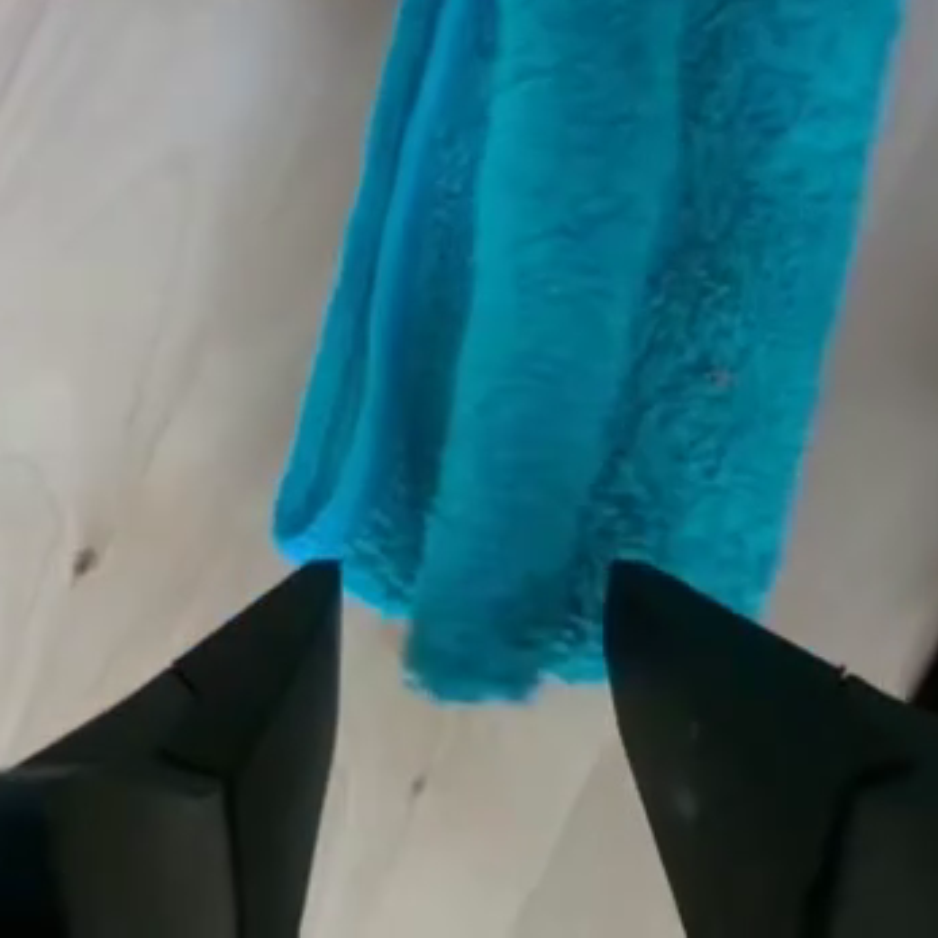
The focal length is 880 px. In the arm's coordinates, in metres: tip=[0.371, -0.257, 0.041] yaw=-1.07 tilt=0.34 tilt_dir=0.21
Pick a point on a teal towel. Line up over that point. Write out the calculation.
Teal towel: pixel (604, 320)
Spot straight below the gripper: (467, 604)
Error right in the picture ≈ 0.018 m
Error up in the picture ≈ 0.037 m
Picture right, in the arm's axes = (cos(yaw), sin(yaw)) = (cos(-1.07), sin(-1.07)) = (0.480, -0.877)
Picture up, in the arm's axes = (-sin(yaw), cos(yaw)) = (0.877, 0.480)
Move = error right × picture right + error up × picture up = 0.018 × (0.480, -0.877) + 0.037 × (0.877, 0.480) = (0.041, 0.002) m
Target = tip + move = (0.371, -0.257) + (0.041, 0.002) = (0.412, -0.255) m
Distance to move = √(0.041² + 0.002²) = 0.041 m
Lined up before the move (within 0.02 m)? 0.041 ≥ 0.02, so no
